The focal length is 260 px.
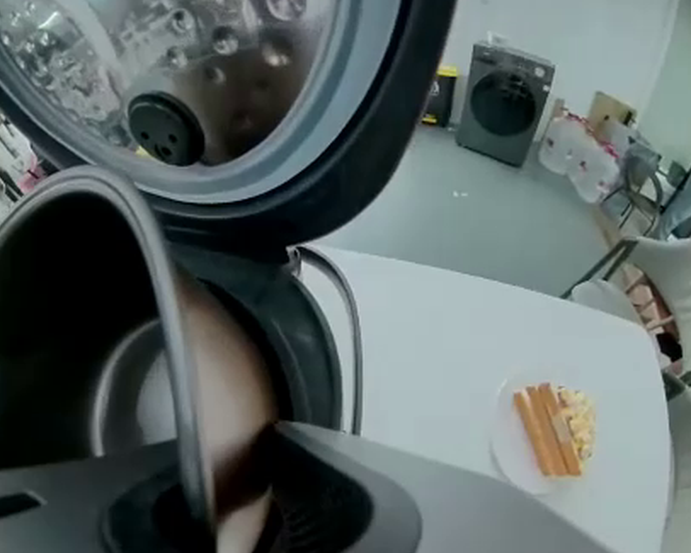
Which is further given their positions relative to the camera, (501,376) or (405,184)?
(405,184)

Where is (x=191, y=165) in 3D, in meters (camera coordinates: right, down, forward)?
(-0.088, -0.069, 0.129)

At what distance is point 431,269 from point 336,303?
0.160m

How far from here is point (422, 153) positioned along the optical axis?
2072mm

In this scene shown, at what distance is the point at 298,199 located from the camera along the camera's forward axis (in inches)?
4.63

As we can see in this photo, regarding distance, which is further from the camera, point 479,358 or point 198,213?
point 479,358

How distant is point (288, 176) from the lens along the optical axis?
0.113m

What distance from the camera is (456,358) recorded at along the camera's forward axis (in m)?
0.323

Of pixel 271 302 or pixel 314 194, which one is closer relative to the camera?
pixel 314 194

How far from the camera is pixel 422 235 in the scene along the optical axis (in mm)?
1544

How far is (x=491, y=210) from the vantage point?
170.3cm

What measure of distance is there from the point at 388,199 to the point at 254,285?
167.7 centimetres

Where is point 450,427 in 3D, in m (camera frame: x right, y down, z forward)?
(0.129, 0.170, 0.272)

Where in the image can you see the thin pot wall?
(167, 381)

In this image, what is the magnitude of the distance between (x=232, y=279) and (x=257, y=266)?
0.77 inches

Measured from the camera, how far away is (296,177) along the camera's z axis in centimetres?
11.2

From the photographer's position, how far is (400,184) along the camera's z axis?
5.956 ft

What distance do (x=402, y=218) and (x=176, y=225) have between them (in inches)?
61.84
